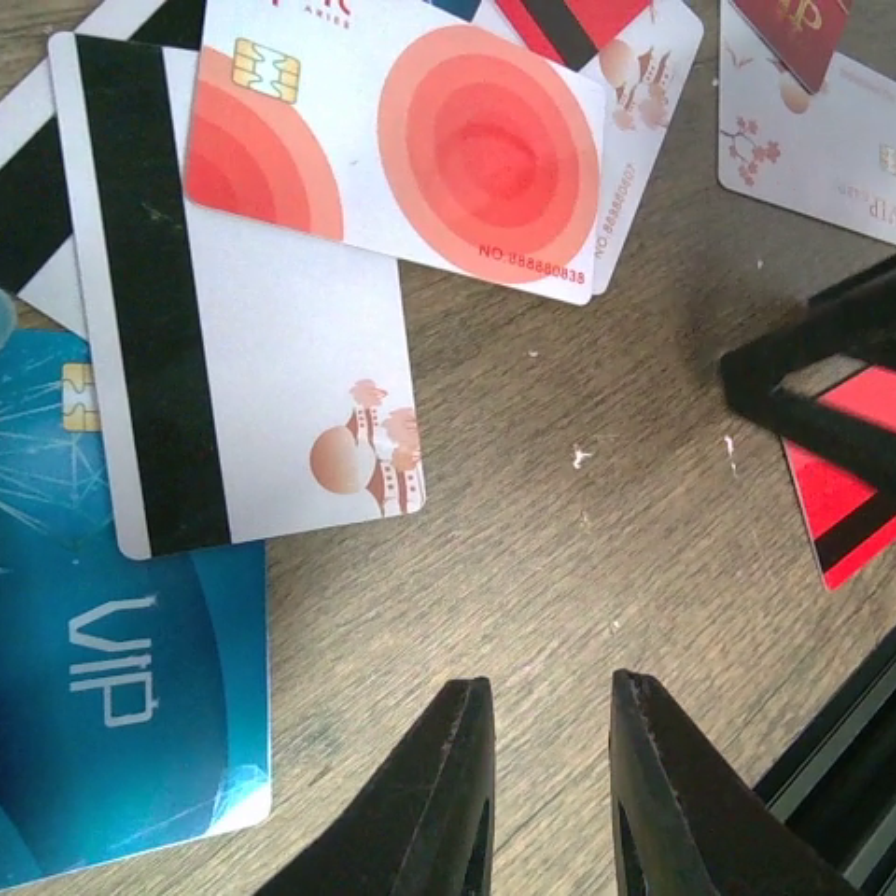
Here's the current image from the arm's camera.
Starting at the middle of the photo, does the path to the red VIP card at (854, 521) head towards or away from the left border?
away from
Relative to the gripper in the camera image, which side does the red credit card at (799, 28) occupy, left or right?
right
